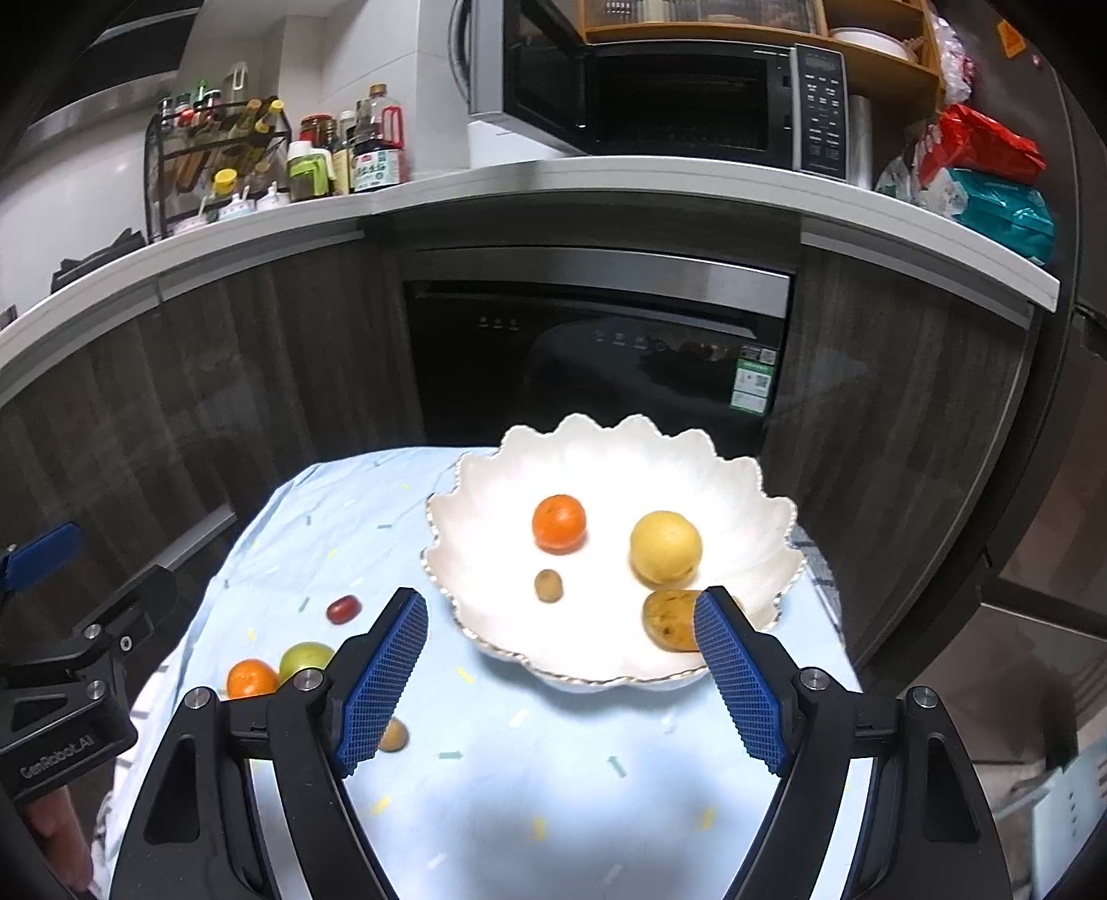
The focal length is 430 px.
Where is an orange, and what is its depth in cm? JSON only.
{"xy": [559, 523], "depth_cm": 34.0}
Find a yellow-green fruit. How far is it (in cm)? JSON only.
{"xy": [666, 548], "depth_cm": 29.7}
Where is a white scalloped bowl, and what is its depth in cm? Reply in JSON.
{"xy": [586, 642], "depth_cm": 28.5}
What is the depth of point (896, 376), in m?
0.362
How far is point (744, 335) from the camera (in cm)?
43.8
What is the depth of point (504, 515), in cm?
37.7
